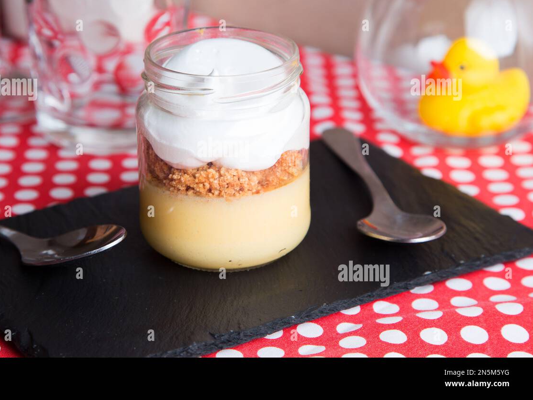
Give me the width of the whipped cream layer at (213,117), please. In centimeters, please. approximately 6.0 centimeters
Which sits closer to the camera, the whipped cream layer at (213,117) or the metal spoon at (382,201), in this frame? the whipped cream layer
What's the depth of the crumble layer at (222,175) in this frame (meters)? approximately 0.421 meters
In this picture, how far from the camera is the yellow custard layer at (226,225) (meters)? approximately 0.428 meters
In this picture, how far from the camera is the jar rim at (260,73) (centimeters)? approximately 41.4 centimeters
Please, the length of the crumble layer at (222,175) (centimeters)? approximately 5.6 centimeters
